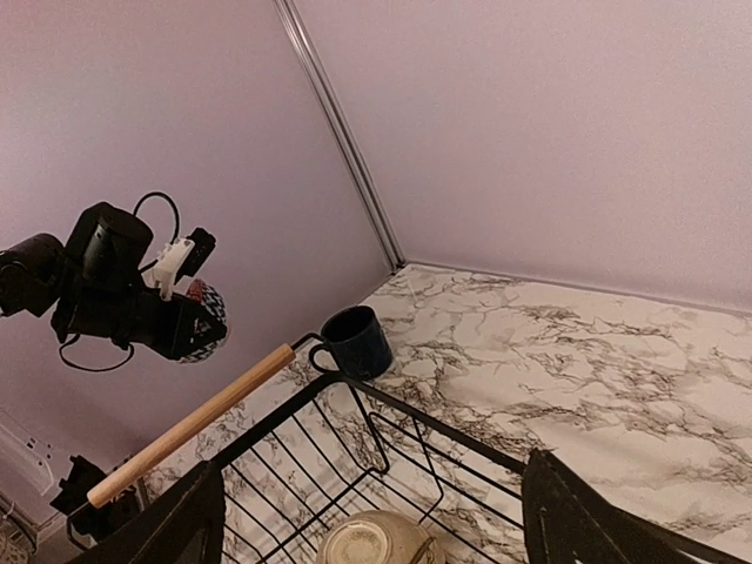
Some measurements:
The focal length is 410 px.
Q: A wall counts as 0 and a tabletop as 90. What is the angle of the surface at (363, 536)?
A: Approximately 89°
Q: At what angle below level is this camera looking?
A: Approximately 25°
